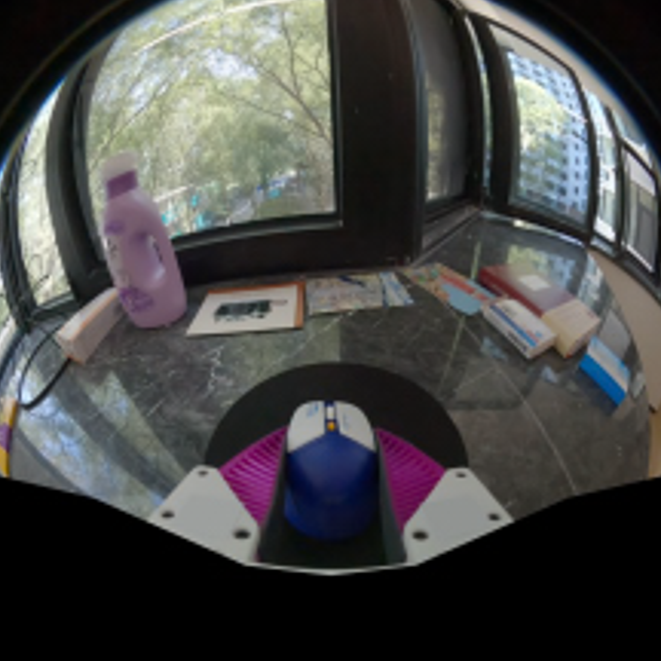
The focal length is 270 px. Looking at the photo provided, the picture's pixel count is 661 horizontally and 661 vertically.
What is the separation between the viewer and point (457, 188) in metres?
0.77

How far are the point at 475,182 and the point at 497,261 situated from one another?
567mm

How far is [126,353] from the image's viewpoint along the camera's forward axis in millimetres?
303

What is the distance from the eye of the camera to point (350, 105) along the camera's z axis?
268 mm

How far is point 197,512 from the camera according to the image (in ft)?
0.22

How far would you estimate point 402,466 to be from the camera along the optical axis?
11.3 centimetres

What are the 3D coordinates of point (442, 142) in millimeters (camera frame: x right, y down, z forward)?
(321, -543, 575)

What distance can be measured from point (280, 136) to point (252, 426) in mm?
419

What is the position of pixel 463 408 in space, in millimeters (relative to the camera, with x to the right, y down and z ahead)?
(126, 74, 224)

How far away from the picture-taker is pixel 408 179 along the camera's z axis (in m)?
0.36

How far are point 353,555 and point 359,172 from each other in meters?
0.44

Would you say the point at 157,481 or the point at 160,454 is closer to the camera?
the point at 157,481

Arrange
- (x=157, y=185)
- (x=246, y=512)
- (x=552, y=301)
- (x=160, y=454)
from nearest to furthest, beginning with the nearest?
(x=246, y=512), (x=160, y=454), (x=552, y=301), (x=157, y=185)

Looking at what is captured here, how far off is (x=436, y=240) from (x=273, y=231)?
1.202ft

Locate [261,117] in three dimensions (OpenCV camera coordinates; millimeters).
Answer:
(-111, -344, 316)

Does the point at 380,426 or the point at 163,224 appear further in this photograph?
the point at 163,224

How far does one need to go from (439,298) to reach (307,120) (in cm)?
35.6

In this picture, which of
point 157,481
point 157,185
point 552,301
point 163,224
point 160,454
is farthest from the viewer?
point 157,185

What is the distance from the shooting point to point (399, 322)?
1.093 feet

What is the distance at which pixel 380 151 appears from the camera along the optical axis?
0.33m

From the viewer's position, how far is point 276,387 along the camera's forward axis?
25.8 centimetres

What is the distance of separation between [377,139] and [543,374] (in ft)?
1.27

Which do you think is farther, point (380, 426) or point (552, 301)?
point (552, 301)
